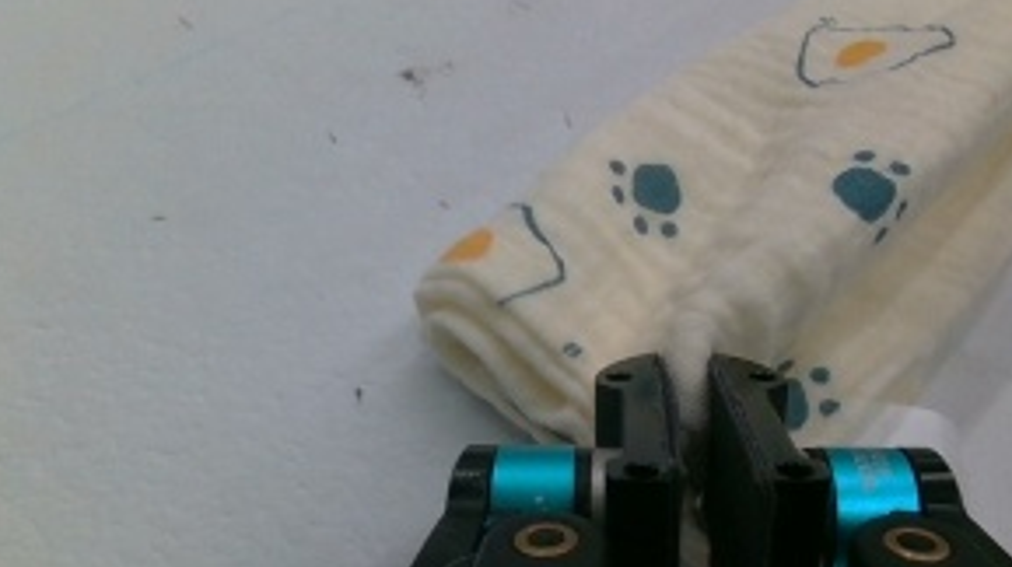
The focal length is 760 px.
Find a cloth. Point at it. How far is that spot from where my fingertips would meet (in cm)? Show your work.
Where the fingertips would meet: at (674, 435), depth ≈ 11.4 cm
Cloth: at (782, 222), depth ≈ 11.5 cm
Ahead = object depth - fingertip depth = 11.5 - 11.4 = 0.1 cm
Right of the fingertips ≈ 1.7 cm
Down from the fingertips ≈ -3.2 cm
Distance = √(ahead² + right² + down²) = √(0.1² + 1.7² + (-3.2)²) = 3.6 cm
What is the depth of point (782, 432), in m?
0.083
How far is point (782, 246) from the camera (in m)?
0.111
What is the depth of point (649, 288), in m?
0.111
